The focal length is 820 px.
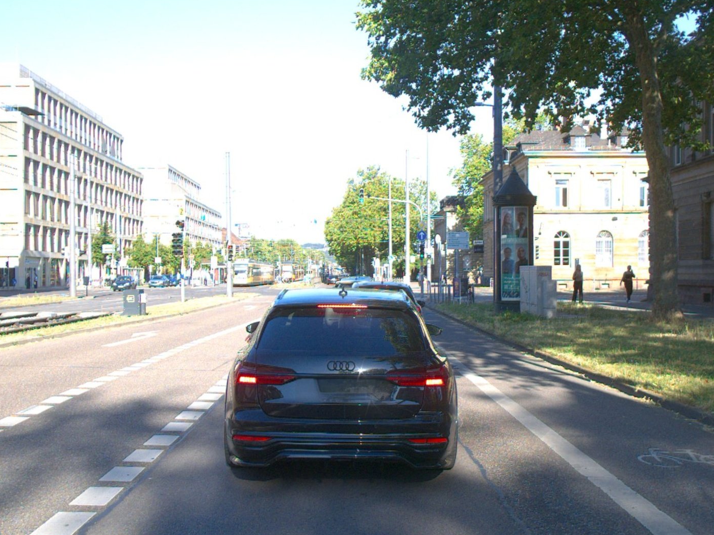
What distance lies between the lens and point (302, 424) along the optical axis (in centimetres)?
589

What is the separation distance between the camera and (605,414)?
31.7 feet

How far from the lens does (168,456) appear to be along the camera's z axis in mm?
7141

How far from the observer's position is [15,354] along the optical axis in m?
15.6

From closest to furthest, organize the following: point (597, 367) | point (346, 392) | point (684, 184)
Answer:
point (346, 392), point (597, 367), point (684, 184)

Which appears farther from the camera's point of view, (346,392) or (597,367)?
(597,367)

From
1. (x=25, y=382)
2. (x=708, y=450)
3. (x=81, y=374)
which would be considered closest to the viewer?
(x=708, y=450)

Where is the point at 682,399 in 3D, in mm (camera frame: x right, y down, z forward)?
(3951, 1534, 9990)

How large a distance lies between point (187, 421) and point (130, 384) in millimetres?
2996

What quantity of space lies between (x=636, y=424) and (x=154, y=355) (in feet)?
31.7

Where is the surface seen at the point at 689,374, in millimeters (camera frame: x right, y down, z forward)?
(4691, 1438, 11618)

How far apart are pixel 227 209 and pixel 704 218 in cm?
2865

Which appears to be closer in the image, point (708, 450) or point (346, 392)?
point (346, 392)

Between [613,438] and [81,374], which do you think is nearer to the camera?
[613,438]

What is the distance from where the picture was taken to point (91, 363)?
14360mm

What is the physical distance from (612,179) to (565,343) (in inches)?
1987

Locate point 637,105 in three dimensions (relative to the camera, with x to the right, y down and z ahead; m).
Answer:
(8.09, -4.48, 23.86)

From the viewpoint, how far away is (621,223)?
6488 centimetres

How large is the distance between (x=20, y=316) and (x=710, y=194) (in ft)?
87.7

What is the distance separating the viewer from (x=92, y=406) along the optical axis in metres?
9.59

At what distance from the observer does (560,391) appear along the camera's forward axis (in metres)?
11.6

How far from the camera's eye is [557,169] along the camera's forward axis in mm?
65073

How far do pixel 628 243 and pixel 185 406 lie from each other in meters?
60.0
